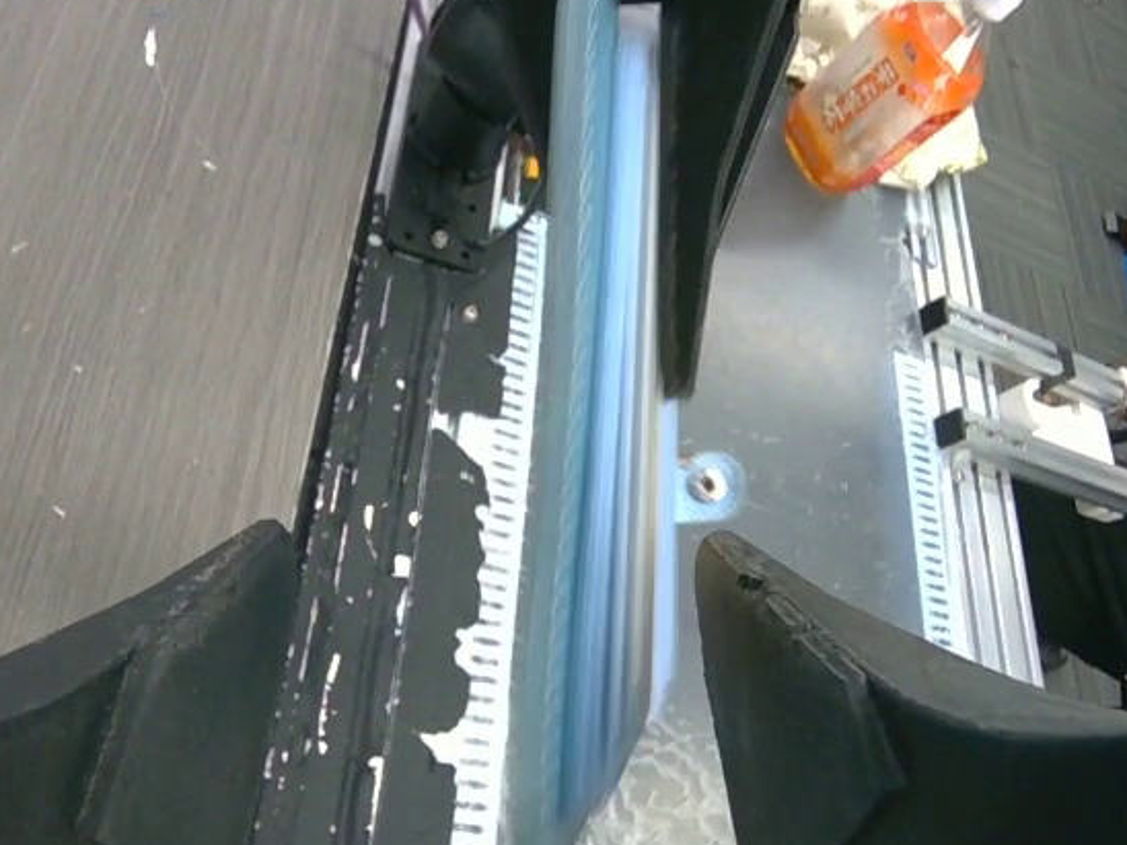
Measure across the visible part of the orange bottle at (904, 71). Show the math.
Real size ≈ 10.2 cm
Endpoints: (868, 26), (946, 124)
Size in the image = √((946 − 868)² + (124 − 26)²) = 125 px
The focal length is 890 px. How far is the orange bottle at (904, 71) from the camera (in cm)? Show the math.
Distance from the camera = focal length × real size / size in the image = 890 × 10.2 / 125 = 72.6 cm
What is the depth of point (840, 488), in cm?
67.8
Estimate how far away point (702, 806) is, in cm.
52.8
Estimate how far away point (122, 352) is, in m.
0.481
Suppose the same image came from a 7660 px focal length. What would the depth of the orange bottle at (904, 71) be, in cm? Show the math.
Distance from the camera = focal length × real size / size in the image = 7660 × 10.2 / 125 = 625.1 cm
